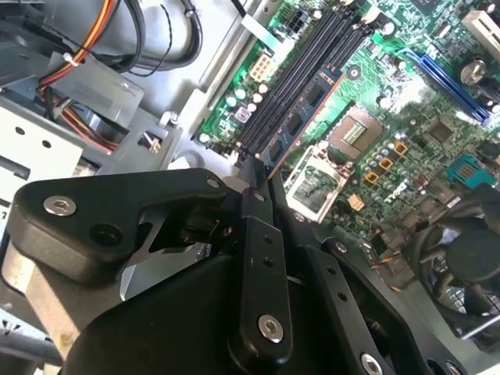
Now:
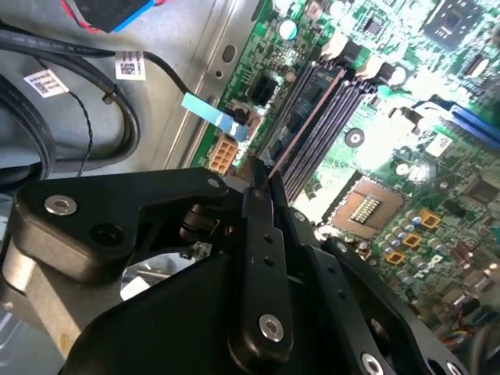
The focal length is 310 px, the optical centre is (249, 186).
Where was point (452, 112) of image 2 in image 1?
[423, 59]
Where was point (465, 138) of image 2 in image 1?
[431, 85]
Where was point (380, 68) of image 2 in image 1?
[377, 15]
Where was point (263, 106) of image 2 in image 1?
[295, 35]
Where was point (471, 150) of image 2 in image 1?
[434, 96]
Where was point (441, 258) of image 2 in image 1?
[405, 187]
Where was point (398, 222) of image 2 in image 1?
[377, 148]
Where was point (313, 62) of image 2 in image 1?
[334, 7]
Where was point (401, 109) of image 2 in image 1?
[389, 55]
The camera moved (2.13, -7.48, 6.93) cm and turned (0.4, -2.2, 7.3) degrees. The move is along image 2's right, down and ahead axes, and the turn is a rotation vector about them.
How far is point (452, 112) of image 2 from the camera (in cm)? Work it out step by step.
Match in image 1: (423, 59)
Lens distortion: small
Without the rotation = (423, 59) rotated by (-0.4, 2.2, -7.3) degrees = (420, 37)
Parallax in y = 37 - 112 = -75 px
Pixels from centre = 37 - 186 = -149 px
Depth = (focal length * move down - pixels from centre * move ahead) / parallax = (310 * (-7.48) - (-149) * 6.93) / (-75) = (-2318.8 - (-1032.57)) / (-75) = -1286.23 / (-75) = 17.1 cm
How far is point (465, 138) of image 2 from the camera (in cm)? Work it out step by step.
Match in image 1: (431, 85)
Lens distortion: small
Without the rotation = (431, 85) rotated by (-0.4, 2.2, -7.3) degrees = (432, 62)
Parallax in y = 62 - 138 = -76 px
Pixels from centre = 62 - 186 = -124 px
Depth = (focal length * move down - pixels from centre * move ahead) / parallax = (310 * (-7.48) - (-124) * 6.93) / (-76) = (-2318.8 - (-859.32)) / (-76) = -1459.48 / (-76) = 19.2 cm
